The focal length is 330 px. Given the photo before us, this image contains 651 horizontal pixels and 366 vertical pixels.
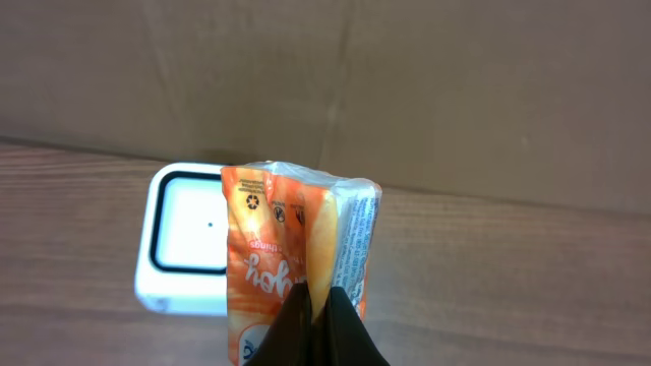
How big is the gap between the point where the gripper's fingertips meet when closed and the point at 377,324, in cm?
26.2

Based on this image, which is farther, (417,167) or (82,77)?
(417,167)

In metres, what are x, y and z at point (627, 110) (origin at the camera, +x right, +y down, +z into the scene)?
(0.260, -0.061, 0.279)

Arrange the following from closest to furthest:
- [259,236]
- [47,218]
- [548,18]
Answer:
[259,236], [548,18], [47,218]

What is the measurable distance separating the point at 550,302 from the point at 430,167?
0.199 metres

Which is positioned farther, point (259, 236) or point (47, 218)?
point (47, 218)

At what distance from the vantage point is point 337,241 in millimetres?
89

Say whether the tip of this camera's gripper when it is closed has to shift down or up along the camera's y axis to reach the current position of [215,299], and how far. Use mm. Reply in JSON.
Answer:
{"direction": "down", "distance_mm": 64}

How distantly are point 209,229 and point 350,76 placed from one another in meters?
0.172

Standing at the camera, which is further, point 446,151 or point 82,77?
point 446,151

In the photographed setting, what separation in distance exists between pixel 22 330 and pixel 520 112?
1.572 feet

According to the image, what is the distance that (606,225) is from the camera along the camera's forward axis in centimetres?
42.0

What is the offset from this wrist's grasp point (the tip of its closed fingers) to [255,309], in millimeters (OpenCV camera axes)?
(-22, 7, 13)

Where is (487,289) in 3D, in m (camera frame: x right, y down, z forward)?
(0.181, 0.118, 0.359)

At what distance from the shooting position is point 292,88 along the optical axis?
283mm

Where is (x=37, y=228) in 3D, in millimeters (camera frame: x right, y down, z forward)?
(-290, 47, 332)

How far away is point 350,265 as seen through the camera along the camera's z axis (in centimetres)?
9.8

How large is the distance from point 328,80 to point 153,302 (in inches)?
9.58

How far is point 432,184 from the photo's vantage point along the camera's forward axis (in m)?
0.401

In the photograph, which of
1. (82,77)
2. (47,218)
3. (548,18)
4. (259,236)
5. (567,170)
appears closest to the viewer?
(259,236)

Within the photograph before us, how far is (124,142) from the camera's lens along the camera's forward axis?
0.368 meters

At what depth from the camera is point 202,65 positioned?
26.7 centimetres

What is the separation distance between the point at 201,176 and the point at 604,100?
345 mm

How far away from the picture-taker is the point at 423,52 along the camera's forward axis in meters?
0.243

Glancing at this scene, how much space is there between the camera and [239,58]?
25.9 centimetres

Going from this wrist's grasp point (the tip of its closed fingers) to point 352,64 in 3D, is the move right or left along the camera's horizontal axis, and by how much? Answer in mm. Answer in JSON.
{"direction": "right", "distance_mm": 23}

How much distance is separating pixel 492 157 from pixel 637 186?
0.190 m
